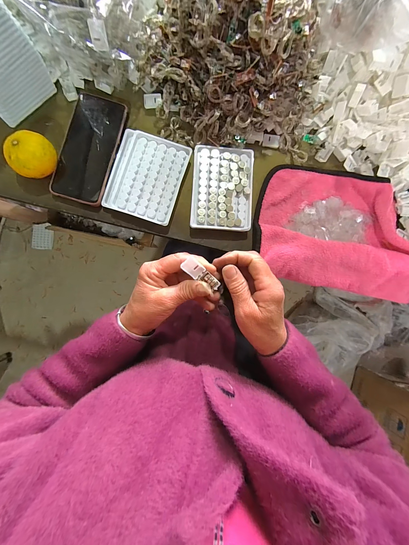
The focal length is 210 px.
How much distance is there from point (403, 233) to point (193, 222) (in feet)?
1.168

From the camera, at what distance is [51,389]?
273 millimetres

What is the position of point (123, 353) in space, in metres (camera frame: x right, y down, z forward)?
(-0.110, 0.109, 0.286)

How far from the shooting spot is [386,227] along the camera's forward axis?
349 millimetres

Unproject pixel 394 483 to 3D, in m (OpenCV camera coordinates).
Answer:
(0.201, 0.223, 0.225)

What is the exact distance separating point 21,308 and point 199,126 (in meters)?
1.189

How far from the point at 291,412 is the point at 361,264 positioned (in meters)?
0.251

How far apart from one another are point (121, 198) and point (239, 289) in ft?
0.761

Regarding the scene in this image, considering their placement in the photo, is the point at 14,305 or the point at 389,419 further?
the point at 14,305

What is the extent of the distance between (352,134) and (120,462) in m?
0.501

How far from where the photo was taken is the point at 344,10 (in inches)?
11.23

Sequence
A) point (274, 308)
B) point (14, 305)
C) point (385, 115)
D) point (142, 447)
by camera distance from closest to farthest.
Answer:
point (142, 447) < point (274, 308) < point (385, 115) < point (14, 305)

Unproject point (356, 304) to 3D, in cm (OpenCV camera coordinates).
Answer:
(69.9, 14.8, 97.6)

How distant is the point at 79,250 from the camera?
105.9 cm

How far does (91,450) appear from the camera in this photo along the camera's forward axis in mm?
175

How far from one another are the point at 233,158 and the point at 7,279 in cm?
123.7

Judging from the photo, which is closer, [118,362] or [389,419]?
[118,362]

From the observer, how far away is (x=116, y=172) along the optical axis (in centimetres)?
33.5

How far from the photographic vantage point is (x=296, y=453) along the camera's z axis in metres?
0.203

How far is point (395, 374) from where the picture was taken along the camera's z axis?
3.546ft

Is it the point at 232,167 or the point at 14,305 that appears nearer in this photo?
the point at 232,167

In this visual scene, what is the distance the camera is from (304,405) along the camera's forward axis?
27.0 cm

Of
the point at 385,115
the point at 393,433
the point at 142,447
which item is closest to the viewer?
the point at 142,447
